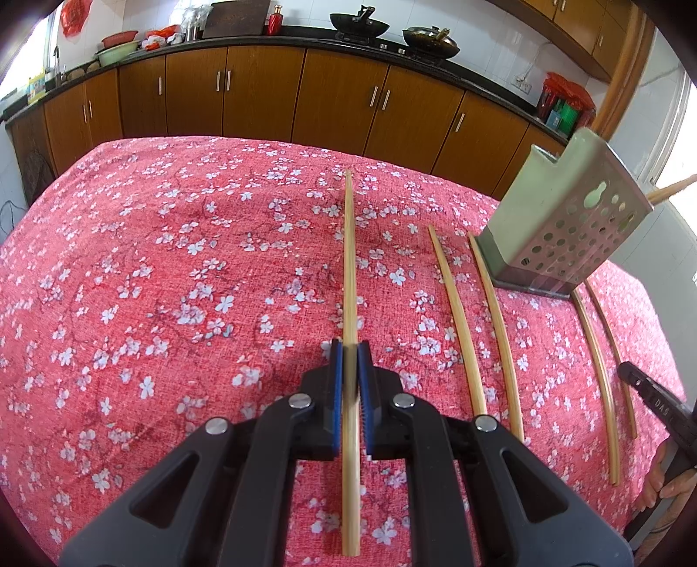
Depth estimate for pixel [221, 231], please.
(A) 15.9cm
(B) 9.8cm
A

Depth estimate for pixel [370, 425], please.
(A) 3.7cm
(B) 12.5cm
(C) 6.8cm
C

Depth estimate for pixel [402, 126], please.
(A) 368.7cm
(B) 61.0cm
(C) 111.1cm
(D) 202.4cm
C

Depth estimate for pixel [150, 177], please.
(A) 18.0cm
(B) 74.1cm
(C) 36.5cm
A

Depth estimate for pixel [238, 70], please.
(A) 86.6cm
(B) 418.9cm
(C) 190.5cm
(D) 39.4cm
A

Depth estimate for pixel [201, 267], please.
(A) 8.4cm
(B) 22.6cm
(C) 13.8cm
C

